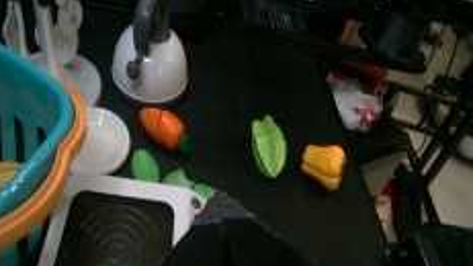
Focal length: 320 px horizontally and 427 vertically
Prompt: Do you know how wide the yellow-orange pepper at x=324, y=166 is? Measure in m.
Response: 0.054 metres.

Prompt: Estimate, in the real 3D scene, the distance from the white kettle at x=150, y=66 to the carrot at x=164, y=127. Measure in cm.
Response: 8.0 centimetres.

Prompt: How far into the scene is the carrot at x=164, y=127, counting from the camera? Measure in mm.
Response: 427 millimetres.

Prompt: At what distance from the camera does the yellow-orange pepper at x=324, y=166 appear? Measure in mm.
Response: 434 millimetres.

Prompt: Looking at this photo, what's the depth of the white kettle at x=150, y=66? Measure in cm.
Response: 46.0 centimetres.

